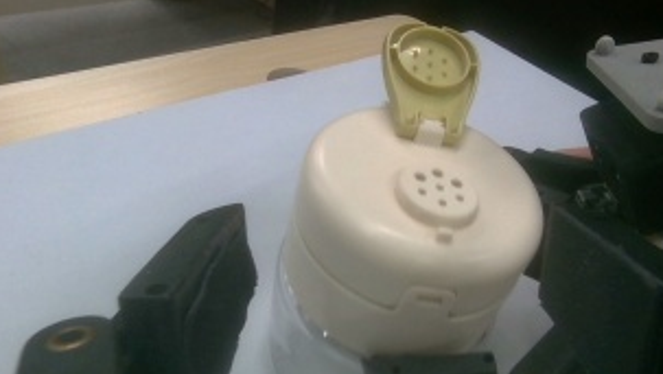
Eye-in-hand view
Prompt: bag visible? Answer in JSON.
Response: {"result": false}

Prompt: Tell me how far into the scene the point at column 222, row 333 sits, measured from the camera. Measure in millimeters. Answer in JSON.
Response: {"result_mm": 82}

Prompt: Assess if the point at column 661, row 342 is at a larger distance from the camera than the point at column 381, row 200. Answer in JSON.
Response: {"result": false}

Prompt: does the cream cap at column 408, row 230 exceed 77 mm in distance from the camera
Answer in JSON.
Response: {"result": true}

